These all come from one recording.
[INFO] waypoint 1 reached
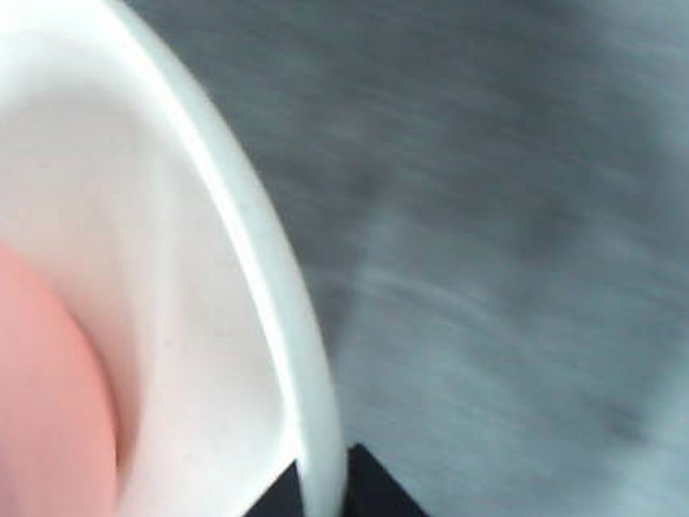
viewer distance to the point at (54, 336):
13.7 centimetres.
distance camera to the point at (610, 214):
15.3 centimetres.
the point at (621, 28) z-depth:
15.1 centimetres.
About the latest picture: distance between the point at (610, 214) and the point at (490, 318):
3.4 centimetres.
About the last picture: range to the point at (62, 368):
13.4 centimetres.
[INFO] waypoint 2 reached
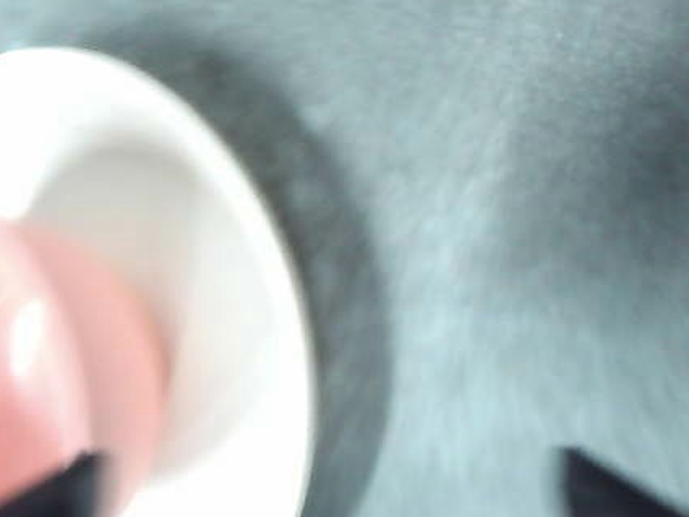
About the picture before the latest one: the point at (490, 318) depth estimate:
16.7 centimetres.
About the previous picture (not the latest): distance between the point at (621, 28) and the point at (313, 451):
10.7 centimetres.
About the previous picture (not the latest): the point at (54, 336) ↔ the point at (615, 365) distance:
11.3 centimetres.
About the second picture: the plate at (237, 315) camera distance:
20.5 centimetres.
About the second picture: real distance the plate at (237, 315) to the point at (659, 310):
10.8 centimetres.
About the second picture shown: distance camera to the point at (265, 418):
20.2 centimetres.
